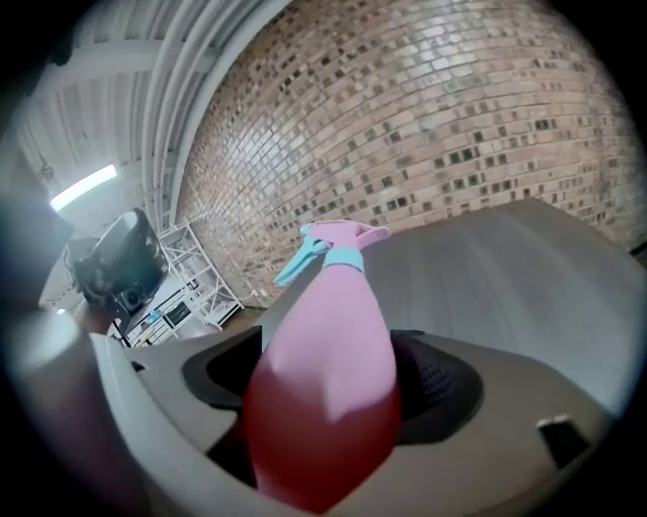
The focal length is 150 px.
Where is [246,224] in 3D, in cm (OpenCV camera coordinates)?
(-76.0, -28.1, 138.8)

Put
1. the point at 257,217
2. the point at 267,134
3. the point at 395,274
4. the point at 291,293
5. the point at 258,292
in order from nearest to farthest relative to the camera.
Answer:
the point at 395,274, the point at 291,293, the point at 267,134, the point at 257,217, the point at 258,292

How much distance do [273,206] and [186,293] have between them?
3.430 meters

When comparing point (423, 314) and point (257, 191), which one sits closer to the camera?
point (423, 314)

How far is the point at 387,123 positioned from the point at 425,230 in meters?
0.524

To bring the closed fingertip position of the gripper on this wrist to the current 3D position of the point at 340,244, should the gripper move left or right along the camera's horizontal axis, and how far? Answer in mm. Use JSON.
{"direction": "right", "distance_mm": 22}

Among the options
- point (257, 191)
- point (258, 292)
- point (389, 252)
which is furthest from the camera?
point (258, 292)

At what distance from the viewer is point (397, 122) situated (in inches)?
20.62

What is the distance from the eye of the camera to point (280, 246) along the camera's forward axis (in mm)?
1312

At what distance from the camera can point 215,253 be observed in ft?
7.109

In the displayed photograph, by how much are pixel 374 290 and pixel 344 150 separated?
0.698 meters

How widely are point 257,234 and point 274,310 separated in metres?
0.986

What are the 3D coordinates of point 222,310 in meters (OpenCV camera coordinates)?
(-2.012, 1.148, 2.617)

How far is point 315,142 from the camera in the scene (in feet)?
2.421

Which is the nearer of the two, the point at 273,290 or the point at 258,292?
the point at 273,290

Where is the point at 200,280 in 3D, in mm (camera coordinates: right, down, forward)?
(-3066, 675, 3168)

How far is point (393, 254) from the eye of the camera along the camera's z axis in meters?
0.559

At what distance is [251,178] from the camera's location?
3.502 ft

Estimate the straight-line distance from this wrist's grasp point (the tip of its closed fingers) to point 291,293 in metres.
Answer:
0.594

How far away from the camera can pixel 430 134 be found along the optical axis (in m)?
0.490

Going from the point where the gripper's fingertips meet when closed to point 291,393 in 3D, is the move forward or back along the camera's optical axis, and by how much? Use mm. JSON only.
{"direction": "back", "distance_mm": 48}

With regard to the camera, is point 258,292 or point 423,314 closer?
point 423,314

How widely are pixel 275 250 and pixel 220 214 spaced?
859 mm

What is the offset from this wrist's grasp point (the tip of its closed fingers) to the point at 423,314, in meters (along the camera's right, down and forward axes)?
(0.227, 0.083, 0.182)

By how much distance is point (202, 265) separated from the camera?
2.679 meters

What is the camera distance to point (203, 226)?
1.925 meters

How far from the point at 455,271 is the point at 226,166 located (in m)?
1.671
